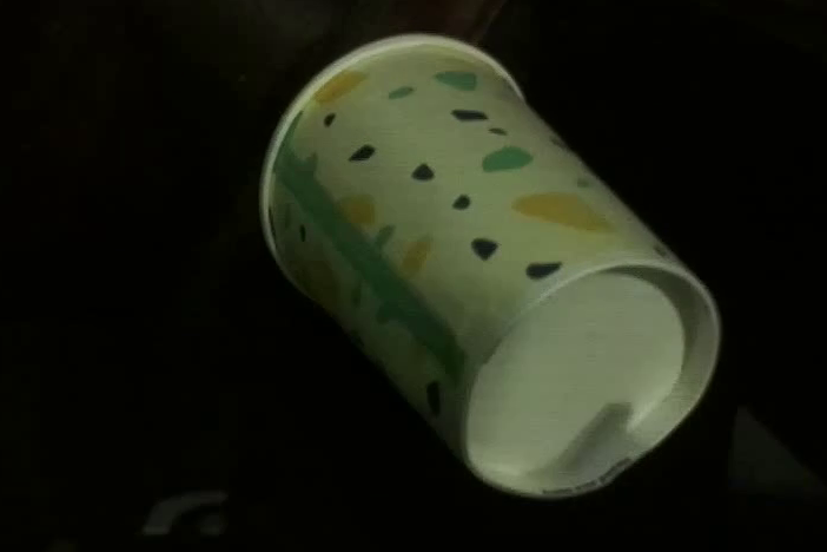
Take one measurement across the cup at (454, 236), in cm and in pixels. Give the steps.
True size ~ 12.5 cm
Edge pixels: (312, 82), (649, 449)
Size in the image = sqrt((649 - 312)**2 + (449 - 82)**2) = 498 px
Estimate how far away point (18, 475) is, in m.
0.200
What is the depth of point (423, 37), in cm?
23.1
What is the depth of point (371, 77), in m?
0.222
